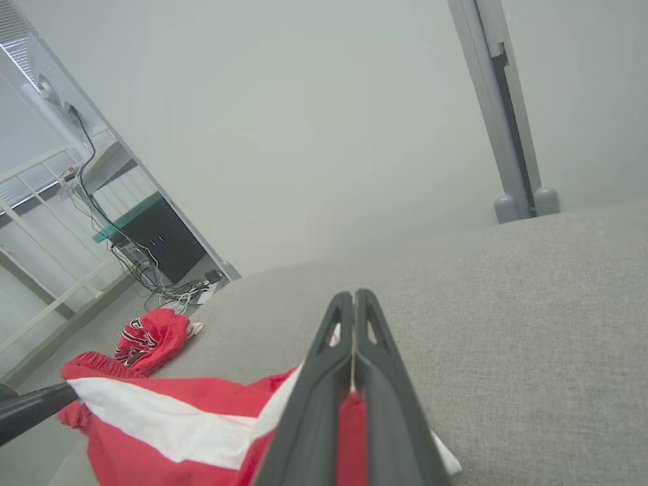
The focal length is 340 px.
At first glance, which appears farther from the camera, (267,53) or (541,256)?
(267,53)

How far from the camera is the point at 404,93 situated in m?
0.628

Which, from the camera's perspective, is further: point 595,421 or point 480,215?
point 480,215

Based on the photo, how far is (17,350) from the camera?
7.388 feet

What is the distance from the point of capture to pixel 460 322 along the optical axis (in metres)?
0.276

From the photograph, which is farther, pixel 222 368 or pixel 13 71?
pixel 13 71

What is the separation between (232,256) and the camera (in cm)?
121.0

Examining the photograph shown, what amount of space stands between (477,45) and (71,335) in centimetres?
283.2

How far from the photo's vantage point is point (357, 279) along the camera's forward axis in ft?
1.408

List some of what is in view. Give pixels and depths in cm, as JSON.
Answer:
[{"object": "garment", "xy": [181, 434], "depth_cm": 16.7}]

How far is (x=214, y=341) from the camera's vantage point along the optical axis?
0.487 metres

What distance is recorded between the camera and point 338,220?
885mm

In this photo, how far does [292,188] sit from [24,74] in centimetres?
265.8

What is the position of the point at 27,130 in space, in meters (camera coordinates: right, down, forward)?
(-2.030, -0.769, 2.452)

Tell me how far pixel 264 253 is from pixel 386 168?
546 mm

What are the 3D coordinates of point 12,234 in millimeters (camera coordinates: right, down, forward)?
(-2060, -57, 2333)

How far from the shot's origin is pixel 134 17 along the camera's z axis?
0.791 metres

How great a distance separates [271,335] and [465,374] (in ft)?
0.815
